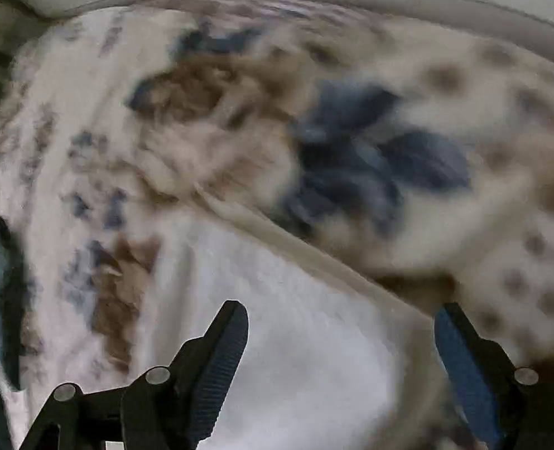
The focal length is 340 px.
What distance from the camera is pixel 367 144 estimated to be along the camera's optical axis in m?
0.206

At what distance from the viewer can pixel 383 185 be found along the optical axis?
198 millimetres

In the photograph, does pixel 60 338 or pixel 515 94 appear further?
pixel 60 338

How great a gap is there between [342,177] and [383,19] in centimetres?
12.7

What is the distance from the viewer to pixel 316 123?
0.746 feet

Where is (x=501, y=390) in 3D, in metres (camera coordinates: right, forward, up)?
(0.051, 0.062, -0.041)

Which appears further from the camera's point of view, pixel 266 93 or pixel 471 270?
pixel 266 93

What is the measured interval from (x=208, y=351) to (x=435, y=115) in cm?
17.9

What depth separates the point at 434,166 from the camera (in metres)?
0.182

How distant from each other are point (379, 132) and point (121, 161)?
28.5cm

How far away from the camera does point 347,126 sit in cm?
21.5

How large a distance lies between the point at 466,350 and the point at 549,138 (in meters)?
0.147

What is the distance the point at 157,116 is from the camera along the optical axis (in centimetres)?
32.8

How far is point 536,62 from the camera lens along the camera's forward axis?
151 millimetres

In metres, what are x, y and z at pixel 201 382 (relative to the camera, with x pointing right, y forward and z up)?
(-0.021, 0.082, -0.041)

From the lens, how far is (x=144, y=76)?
1.189 feet

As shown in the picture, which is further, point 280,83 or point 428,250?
point 280,83

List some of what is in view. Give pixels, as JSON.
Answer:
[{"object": "pants", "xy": [297, 368]}]
